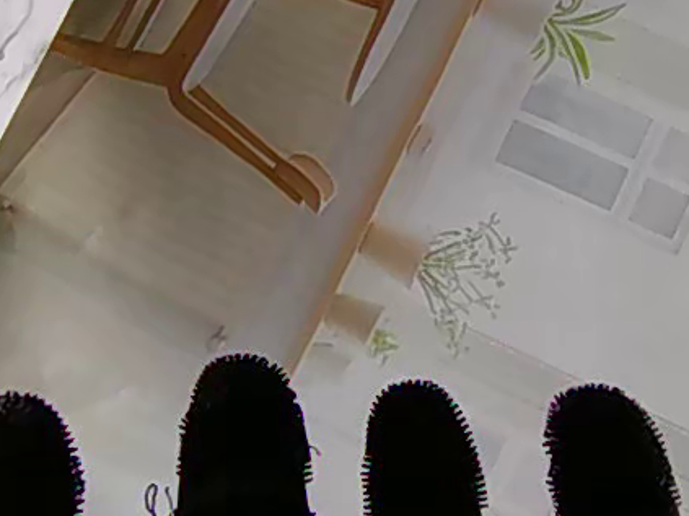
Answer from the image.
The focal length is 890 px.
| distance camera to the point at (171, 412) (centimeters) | 66 |
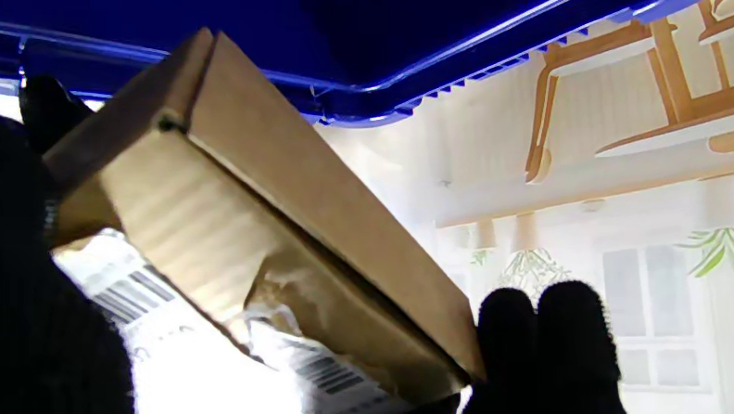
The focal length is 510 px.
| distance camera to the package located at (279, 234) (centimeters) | 9 |
